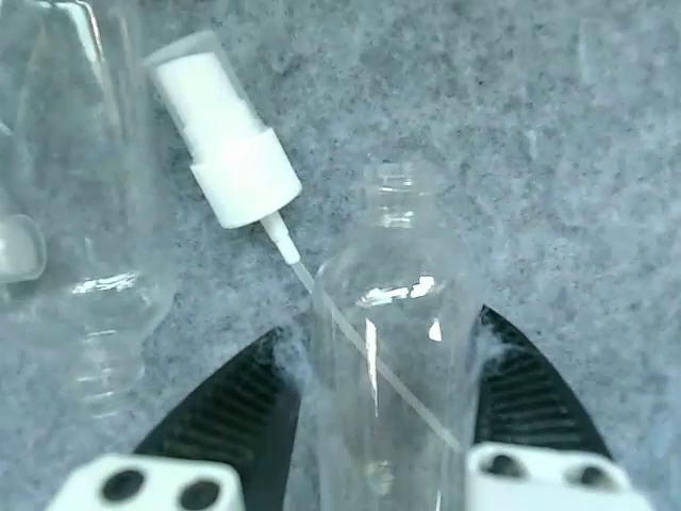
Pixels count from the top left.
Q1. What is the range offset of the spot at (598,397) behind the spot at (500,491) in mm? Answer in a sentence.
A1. The spot at (598,397) is more remote from the camera than the spot at (500,491) by 72 mm.

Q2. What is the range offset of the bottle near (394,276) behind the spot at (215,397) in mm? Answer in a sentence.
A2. The bottle near (394,276) is more remote from the camera than the spot at (215,397) by 27 mm.

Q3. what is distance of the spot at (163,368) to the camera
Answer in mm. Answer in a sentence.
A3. Seen from the camera, the spot at (163,368) lies at a depth of 142 mm.

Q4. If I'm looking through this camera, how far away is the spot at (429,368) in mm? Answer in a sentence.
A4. The picture puts the spot at (429,368) at a depth of 129 mm.

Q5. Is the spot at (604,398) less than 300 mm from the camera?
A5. Yes.

